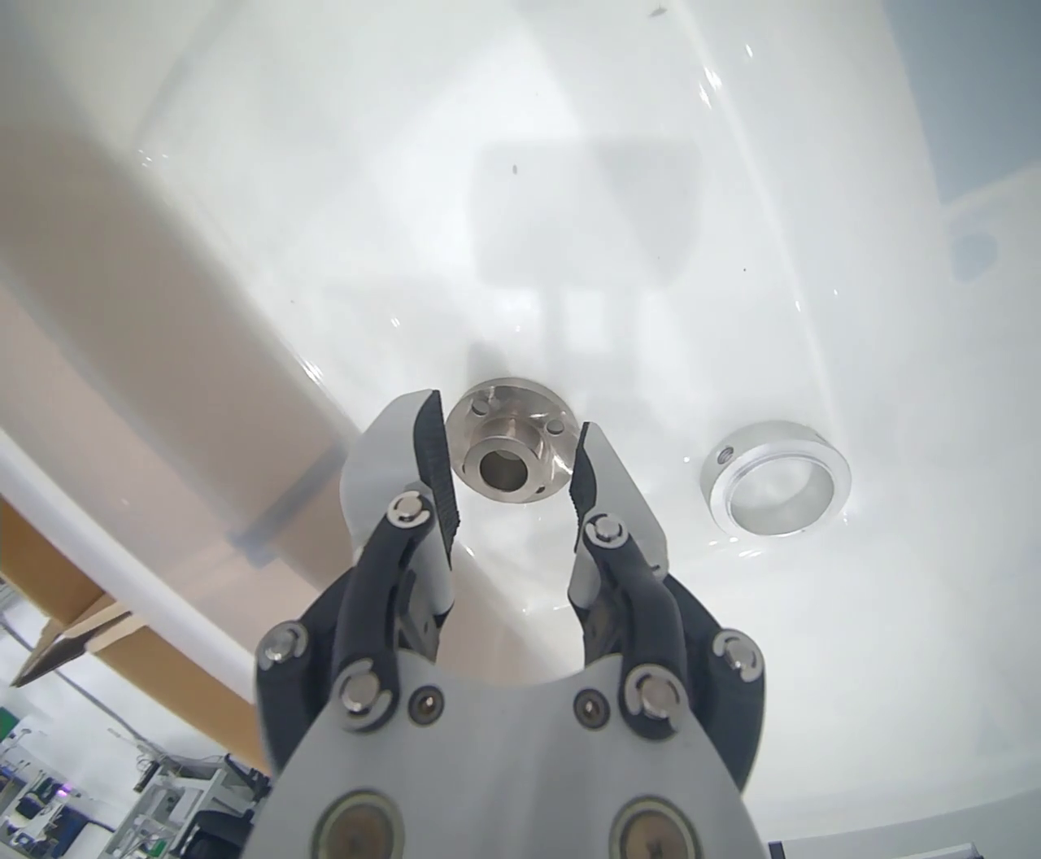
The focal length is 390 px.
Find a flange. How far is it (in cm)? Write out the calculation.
Location: (511, 430)
Edge pixels: (500, 500), (520, 379)
Apparent size = √((520 - 500)² + (500 - 379)²) = 123 px
Real size ≈ 4.8 cm
Depth = focal length × real size / apparent size = 390 × 4.8 / 123 = 15.2 cm
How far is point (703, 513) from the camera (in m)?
0.168
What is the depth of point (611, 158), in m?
0.114
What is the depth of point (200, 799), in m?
2.325
